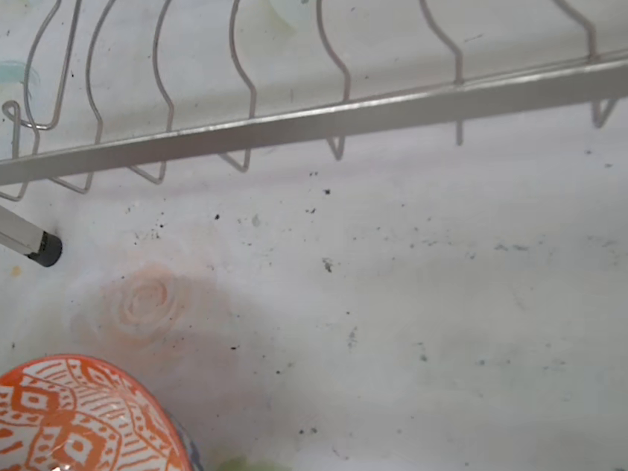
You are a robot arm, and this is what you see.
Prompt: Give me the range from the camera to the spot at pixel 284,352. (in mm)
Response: 198

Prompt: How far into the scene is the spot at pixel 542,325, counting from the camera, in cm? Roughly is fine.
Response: 18

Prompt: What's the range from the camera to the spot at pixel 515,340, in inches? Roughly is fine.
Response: 7

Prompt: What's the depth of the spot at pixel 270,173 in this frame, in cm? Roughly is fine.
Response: 23

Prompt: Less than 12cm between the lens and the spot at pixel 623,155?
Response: nope

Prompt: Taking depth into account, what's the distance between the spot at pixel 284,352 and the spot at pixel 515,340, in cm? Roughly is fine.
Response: 8

